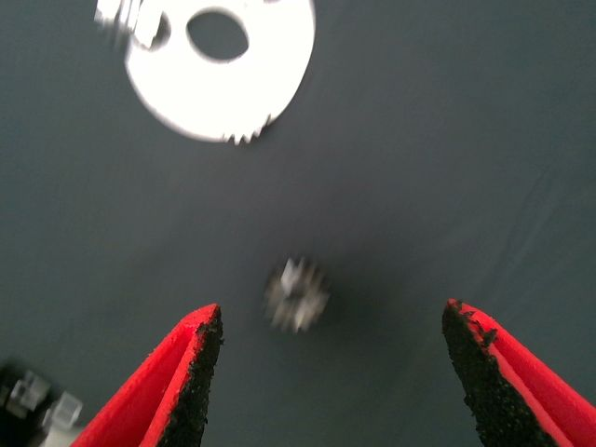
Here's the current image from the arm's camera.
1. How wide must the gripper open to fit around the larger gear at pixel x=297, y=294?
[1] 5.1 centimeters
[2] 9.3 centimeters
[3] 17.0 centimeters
[1]
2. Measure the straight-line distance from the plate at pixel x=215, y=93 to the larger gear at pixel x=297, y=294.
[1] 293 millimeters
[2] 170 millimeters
[2]
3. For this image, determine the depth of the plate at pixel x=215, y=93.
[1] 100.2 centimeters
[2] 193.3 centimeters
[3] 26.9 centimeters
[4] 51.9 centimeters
[3]
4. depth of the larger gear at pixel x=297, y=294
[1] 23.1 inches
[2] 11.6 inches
[2]
